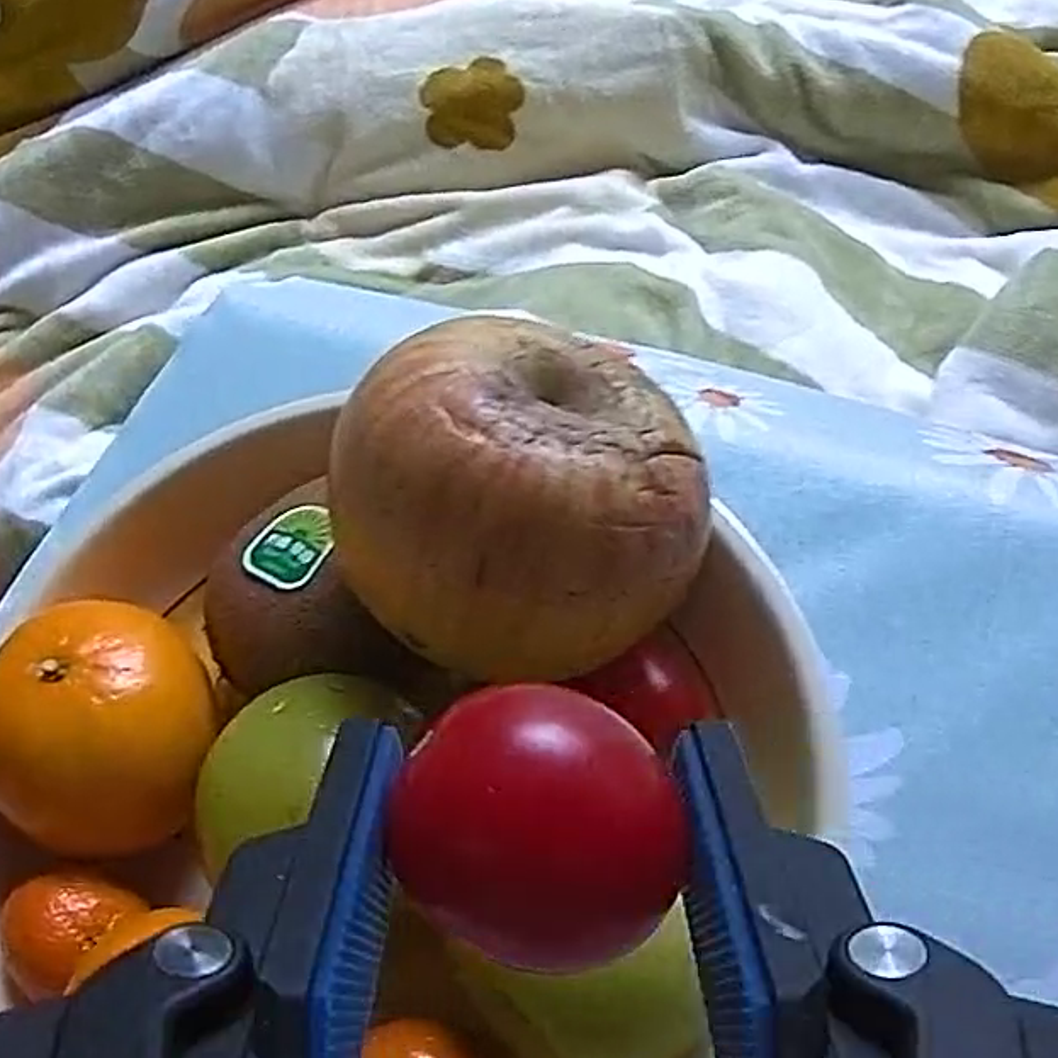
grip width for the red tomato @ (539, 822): 0.031 m
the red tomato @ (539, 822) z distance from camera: 0.099 m
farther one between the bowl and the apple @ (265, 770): The bowl
